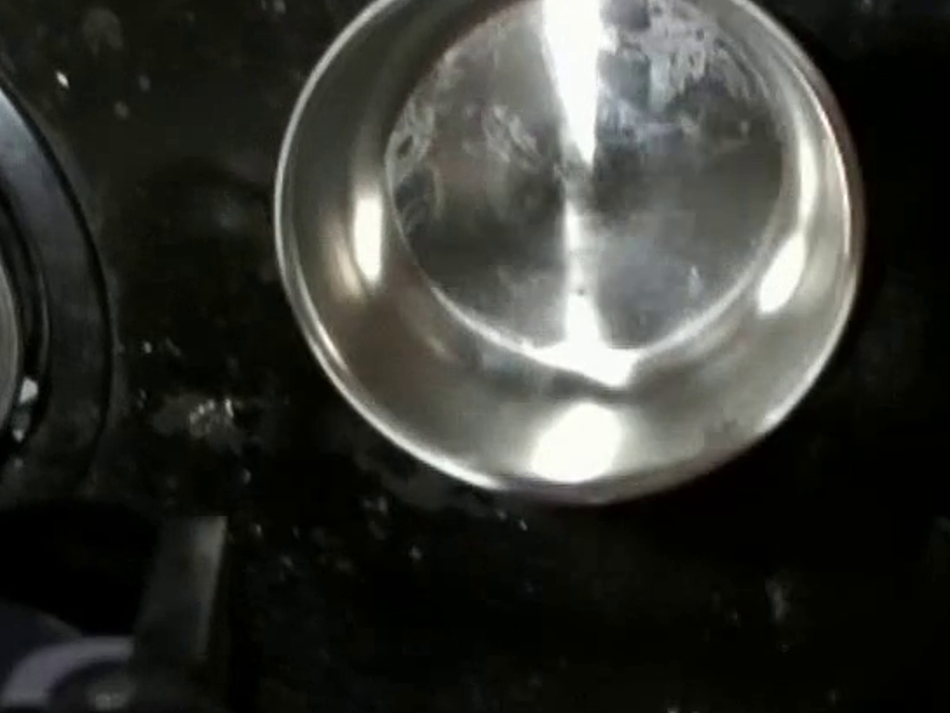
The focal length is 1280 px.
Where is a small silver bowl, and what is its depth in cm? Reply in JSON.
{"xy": [570, 208], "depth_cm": 28.3}
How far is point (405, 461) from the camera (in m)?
0.33
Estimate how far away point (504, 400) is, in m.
0.29
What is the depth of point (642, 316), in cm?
28.8
